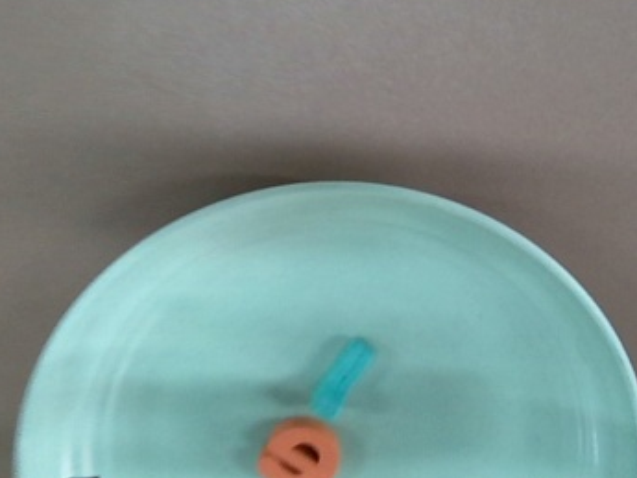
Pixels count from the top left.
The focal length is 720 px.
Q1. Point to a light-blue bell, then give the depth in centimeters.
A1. Not in the image.

Q2. From the green plate located at (512, 331), how far is the spot at pixel (508, 240), in centimeters? Round it.
A2. Around 4 centimeters.

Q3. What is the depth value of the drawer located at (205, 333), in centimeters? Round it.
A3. No drawer in view.

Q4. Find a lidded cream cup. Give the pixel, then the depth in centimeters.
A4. Not in frame.

